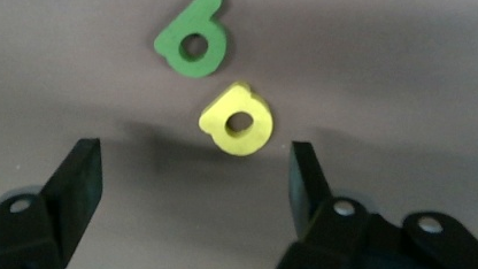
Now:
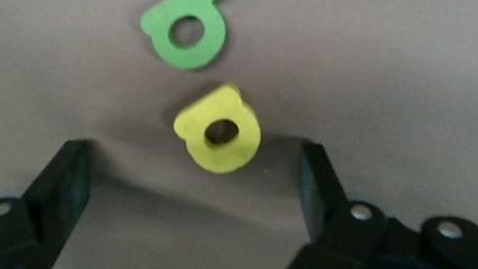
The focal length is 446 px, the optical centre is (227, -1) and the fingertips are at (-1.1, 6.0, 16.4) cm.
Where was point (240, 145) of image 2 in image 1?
[257, 130]
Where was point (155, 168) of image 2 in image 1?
[191, 159]
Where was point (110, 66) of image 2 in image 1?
[138, 84]
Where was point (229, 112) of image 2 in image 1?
[242, 105]
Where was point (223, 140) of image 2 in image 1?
[242, 129]
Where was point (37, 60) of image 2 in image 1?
[77, 90]
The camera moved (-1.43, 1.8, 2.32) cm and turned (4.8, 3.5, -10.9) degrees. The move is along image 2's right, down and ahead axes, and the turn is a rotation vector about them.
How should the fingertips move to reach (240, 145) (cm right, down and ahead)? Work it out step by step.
In image 1: (257, 130)
Lens distortion: small
Without the rotation = (257, 130) rotated by (-4.8, -3.5, 10.9) degrees = (201, 172)
Parallax in x = 201 - 240 = -39 px
Pixels from centre = 201 - 227 = -26 px
Depth = (focal length * move right - pixels from centre * move ahead) / parallax = (446 * (-1.43) - (-26) * 2.32) / (-39) = (-637.78 - (-60.32)) / (-39) = -577.46 / (-39) = 14.8 cm
Right of the camera = (x - centre x) * depth / focal length = (240 - 227) * 14.8 / 446 = 0.4 cm
Down from the camera = (y - centre y) * depth / focal length = (145 - (-1)) * 14.8 / 446 = 4.8 cm
From the fingertips = (right, down, depth) - fingertips = (0.4, 4.8, 14.8) - (-1.1, 6.0, 16.4) = (1.5, -1.2, -1.6) cm
Between the fingers? maybe
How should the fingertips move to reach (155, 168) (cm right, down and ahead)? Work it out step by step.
In image 1: (191, 159)
Lens distortion: small
Without the rotation = (191, 159) rotated by (-4.8, -3.5, 10.9) degrees = (127, 191)
Parallax in x = 127 - 155 = -28 px
Pixels from centre = 127 - 227 = -100 px
Depth = (focal length * move right - pixels from centre * move ahead) / parallax = (446 * (-1.43) - (-100) * 2.32) / (-28) = (-637.78 - (-232)) / (-28) = -405.78 / (-28) = 14.5 cm
Right of the camera = (x - centre x) * depth / focal length = (155 - 227) * 14.5 / 446 = -2.3 cm
Down from the camera = (y - centre y) * depth / focal length = (168 - (-1)) * 14.5 / 446 = 5.5 cm
From the fingertips = (right, down, depth) - fingertips = (-2.3, 5.5, 14.5) - (-1.1, 6.0, 16.4) = (-1.2, -0.5, -1.9) cm
Between the fingers? yes
